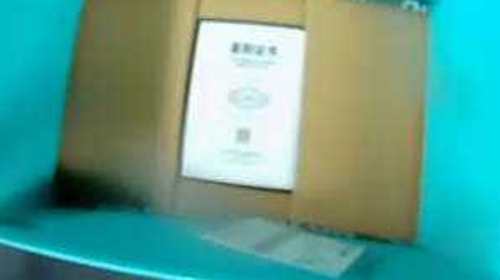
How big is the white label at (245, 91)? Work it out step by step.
Real size ≈ 16.1 cm
Endpoints: (236, 183), (252, 24)
Size in the image = √((252 − 236)² + (183 − 24)²) = 160 px
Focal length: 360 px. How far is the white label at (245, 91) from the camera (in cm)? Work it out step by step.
Distance from the camera = focal length × real size / size in the image = 360 × 16.1 / 160 = 36.2 cm
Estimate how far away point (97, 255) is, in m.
0.199
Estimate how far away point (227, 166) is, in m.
0.343
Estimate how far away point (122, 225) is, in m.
0.276
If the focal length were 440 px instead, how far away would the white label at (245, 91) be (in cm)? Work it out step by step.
Distance from the camera = focal length × real size / size in the image = 440 × 16.1 / 160 = 44.3 cm
